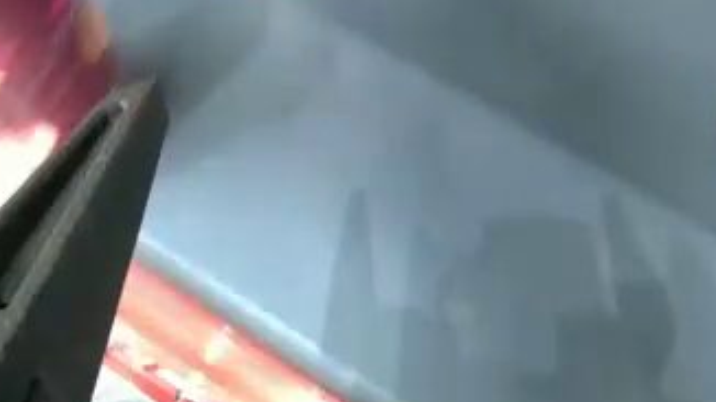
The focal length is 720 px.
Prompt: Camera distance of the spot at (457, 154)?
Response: 326 mm

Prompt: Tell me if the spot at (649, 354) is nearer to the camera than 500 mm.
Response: Yes

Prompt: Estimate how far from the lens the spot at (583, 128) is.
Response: 334 mm

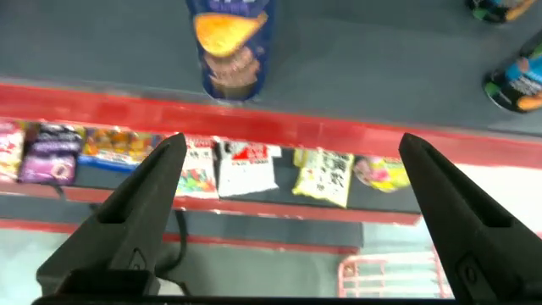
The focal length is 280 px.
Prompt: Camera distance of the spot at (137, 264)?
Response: 80 mm

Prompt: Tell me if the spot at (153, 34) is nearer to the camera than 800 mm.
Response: Yes

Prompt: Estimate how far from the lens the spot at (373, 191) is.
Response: 715 mm

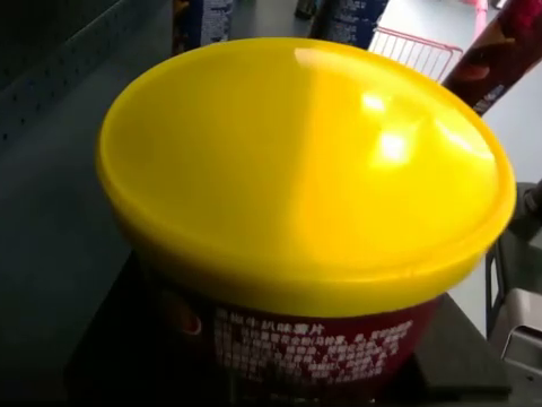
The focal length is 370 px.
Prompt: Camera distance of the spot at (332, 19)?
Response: 348 mm

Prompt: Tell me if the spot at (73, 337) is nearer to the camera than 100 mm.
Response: No

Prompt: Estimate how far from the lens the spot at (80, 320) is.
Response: 235 mm

